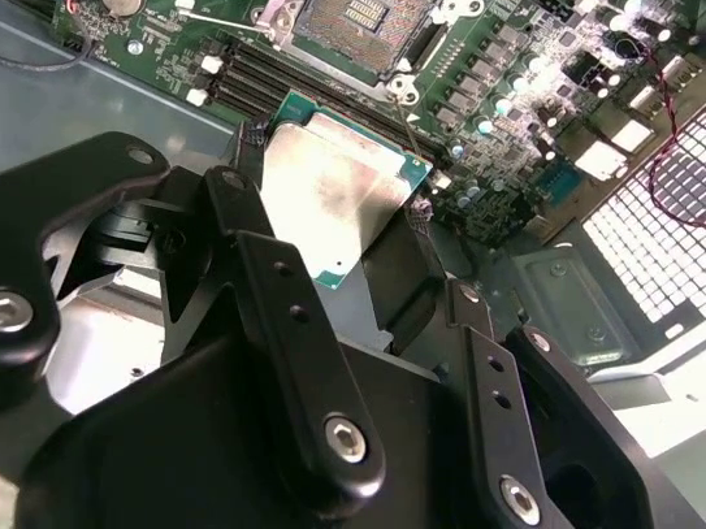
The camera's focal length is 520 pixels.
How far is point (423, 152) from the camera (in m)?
0.306
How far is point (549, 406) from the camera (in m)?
0.105
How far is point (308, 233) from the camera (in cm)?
15.5
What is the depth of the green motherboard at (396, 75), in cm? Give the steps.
Actual size ≈ 29.6 cm
Edge pixels: (130, 75), (693, 75)
Apparent size = 693 − 130 = 563 px
Distance = focal length × actual size / apparent size = 520 × 29.6 / 563 = 27.3 cm
